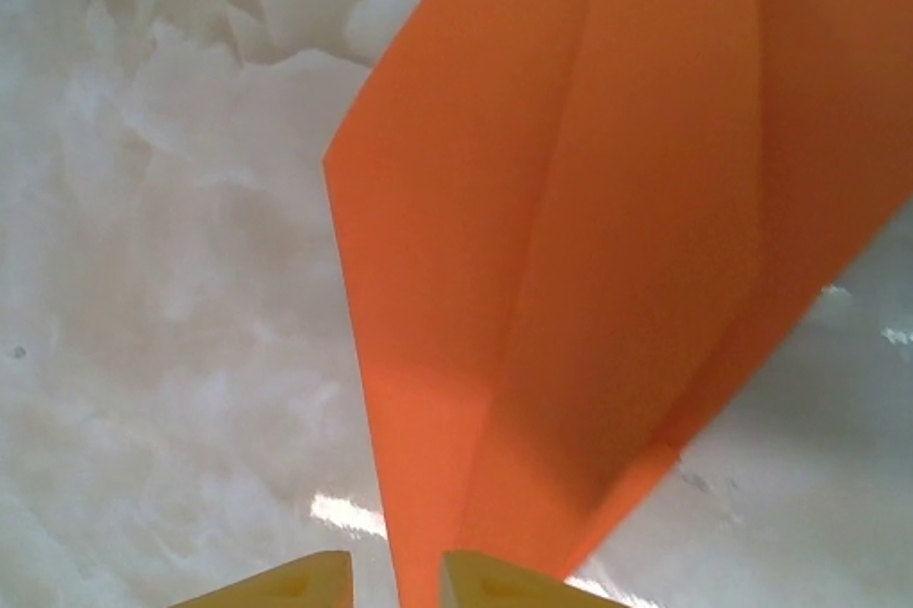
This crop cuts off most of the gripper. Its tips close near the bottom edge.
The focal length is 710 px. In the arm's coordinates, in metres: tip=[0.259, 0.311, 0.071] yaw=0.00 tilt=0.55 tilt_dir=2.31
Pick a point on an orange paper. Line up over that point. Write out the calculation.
Orange paper: at (657, 99)
Where the gripper would land: (507, 468)
Error right in the image ≈ 0.029 m
Error up in the image ≈ 0.075 m
Image right, in the arm's axes = (cos(yaw), sin(yaw)) = (cos(0.00), sin(0.00)) = (1.000, 0.000)
Image up, in the arm's axes = (-sin(yaw), cos(yaw)) = (0.000, 1.000)
Move = error right · image right + error up · image up = 0.029 · (1.000, 0.000) + 0.075 · (0.000, 1.000) = (0.029, 0.075) m
New position = tip + move = (0.259, 0.311) + (0.029, 0.075) = (0.288, 0.386) m
Distance to move = √(0.029² + 0.075²) = 0.080 m
Lined up before moving (within 0.02 m)? 0.080 ≥ 0.02, so no
